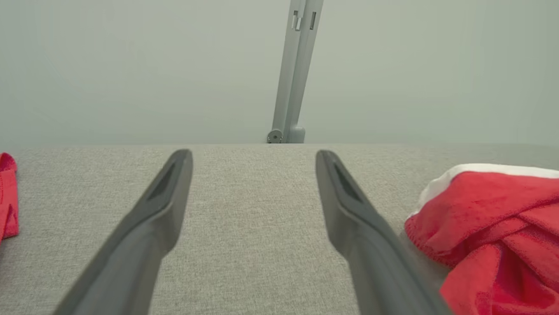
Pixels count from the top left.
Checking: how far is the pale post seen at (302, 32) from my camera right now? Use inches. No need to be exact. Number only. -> 25
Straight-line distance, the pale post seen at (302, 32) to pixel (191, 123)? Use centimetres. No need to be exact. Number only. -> 31
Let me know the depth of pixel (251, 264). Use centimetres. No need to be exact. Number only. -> 24
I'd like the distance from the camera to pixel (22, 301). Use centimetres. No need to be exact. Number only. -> 18
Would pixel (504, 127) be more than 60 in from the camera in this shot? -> no
